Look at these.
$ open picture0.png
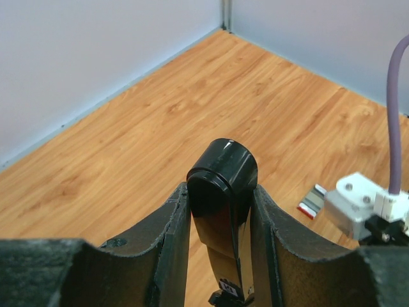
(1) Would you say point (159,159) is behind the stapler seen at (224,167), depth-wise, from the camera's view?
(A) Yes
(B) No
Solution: (A) Yes
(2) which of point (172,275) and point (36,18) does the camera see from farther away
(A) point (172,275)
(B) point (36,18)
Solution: (B) point (36,18)
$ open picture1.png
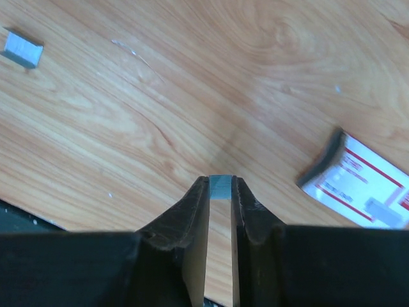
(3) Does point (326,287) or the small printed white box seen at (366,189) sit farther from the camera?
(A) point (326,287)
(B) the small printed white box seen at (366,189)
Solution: (B) the small printed white box seen at (366,189)
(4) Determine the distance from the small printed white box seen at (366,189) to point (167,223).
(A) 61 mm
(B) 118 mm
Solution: (B) 118 mm
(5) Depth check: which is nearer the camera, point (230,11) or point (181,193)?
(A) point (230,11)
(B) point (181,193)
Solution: (A) point (230,11)
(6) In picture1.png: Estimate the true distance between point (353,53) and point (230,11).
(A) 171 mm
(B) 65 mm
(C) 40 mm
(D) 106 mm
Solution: (B) 65 mm
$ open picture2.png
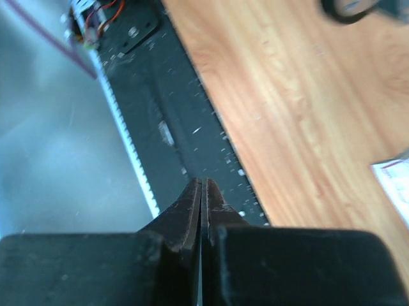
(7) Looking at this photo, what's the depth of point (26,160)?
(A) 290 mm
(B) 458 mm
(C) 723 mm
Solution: (B) 458 mm
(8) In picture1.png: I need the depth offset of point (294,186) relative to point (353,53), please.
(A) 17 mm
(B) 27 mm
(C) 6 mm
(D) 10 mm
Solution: (B) 27 mm
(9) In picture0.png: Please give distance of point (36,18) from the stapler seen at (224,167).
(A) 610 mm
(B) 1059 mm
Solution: (A) 610 mm
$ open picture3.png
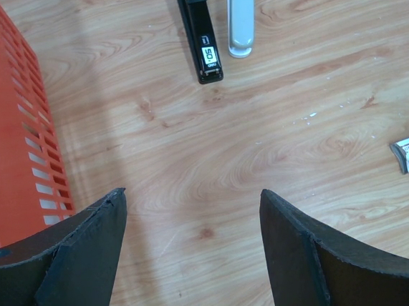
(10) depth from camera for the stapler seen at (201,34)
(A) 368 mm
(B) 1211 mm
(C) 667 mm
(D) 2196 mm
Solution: (A) 368 mm
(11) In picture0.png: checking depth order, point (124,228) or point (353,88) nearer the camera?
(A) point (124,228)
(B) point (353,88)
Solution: (A) point (124,228)
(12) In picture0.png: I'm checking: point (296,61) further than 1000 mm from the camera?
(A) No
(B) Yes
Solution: (A) No
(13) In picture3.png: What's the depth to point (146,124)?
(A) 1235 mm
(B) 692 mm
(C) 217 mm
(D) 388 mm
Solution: (D) 388 mm
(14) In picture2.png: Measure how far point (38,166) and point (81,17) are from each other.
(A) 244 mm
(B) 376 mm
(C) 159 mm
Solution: (A) 244 mm
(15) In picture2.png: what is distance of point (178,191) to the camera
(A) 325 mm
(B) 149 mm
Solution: (A) 325 mm
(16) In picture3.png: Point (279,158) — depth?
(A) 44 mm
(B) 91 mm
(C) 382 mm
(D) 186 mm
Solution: (C) 382 mm
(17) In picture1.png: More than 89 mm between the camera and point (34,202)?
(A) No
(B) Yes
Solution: (B) Yes
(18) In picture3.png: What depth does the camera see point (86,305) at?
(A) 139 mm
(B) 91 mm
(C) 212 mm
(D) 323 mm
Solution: (B) 91 mm
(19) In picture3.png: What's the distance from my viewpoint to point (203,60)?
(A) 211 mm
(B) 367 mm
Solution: (B) 367 mm
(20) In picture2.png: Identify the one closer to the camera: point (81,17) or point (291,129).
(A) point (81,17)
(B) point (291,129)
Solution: (B) point (291,129)
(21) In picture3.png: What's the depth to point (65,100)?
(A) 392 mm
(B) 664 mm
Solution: (A) 392 mm
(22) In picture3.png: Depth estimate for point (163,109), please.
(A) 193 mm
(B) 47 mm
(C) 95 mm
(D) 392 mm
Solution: (D) 392 mm
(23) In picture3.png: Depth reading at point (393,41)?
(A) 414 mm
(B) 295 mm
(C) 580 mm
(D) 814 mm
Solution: (A) 414 mm
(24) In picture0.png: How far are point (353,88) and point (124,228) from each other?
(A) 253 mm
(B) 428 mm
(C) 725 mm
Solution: (C) 725 mm
